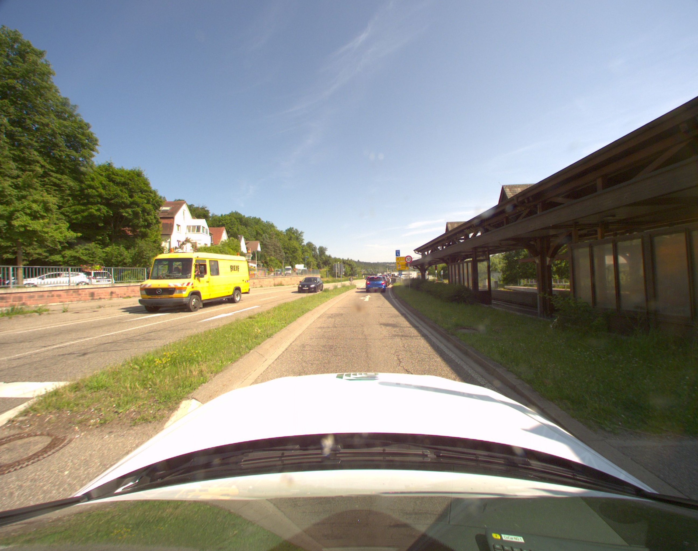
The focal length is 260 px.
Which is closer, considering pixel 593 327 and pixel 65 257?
pixel 593 327

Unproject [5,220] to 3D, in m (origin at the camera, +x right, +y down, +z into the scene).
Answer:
(-17.46, -2.67, 13.10)

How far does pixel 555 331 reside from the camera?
19.1ft

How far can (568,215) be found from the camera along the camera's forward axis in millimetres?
6492

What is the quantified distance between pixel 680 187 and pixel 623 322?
116 inches

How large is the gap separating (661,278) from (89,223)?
40.3 meters

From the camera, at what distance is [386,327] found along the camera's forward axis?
23.6 feet

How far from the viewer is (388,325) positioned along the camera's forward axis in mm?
7638

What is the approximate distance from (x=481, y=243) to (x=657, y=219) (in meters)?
4.90

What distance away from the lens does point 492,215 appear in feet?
49.3

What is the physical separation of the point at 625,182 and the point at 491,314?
186 inches

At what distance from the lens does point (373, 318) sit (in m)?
8.89

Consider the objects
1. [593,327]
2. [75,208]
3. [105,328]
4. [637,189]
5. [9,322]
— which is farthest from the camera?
[75,208]

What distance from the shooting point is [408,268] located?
36.4 meters

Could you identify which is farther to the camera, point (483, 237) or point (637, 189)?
point (483, 237)

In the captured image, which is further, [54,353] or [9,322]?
[9,322]

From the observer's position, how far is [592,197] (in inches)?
229

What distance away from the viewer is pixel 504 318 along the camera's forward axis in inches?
294

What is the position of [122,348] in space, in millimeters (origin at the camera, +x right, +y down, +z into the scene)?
(-4824, 1543, 5451)

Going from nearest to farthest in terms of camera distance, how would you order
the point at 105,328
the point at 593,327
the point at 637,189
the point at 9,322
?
the point at 637,189 → the point at 593,327 → the point at 105,328 → the point at 9,322

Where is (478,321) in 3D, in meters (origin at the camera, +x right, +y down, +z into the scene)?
(3.32, 1.26, 6.95)

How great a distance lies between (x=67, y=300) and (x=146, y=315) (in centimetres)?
834

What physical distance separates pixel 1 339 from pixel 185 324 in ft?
12.3
